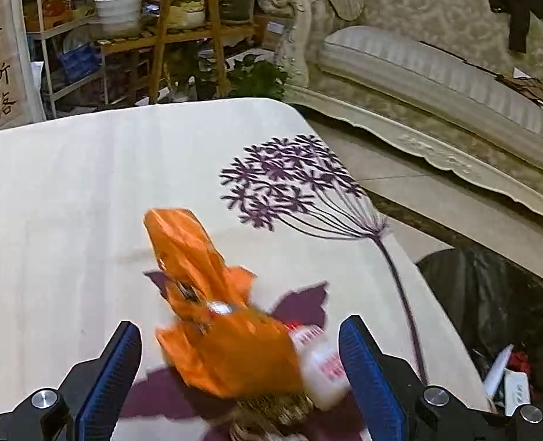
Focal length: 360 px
Q: Which one is more in the foreground, the spot at pixel [202, 71] or the spot at pixel [101, 260]?
A: Of the spot at pixel [202, 71] and the spot at pixel [101, 260], the shallower in depth is the spot at pixel [101, 260].
Q: Checking: how far is the spot at pixel [326, 132] from the spot at pixel [453, 175] (centimetres)?
A: distance from the spot at pixel [326, 132] to the spot at pixel [453, 175] is roughly 64 cm
Q: The spot at pixel [453, 175] and the spot at pixel [415, 105]: which one is nearer to the camera?
A: In this photo, of the spot at pixel [453, 175] and the spot at pixel [415, 105], the one closer to the camera is the spot at pixel [415, 105].
Q: What's the front-to-back distance from the spot at pixel [533, 155] to the spot at pixel [326, 132], relative to the camera (centimetres)?
A: The extra depth of the spot at pixel [326, 132] over the spot at pixel [533, 155] is 45 cm.
Q: Report the depth value at the spot at pixel [121, 192]. In centimetres, please.
A: The camera is separated from the spot at pixel [121, 192] by 23 cm.
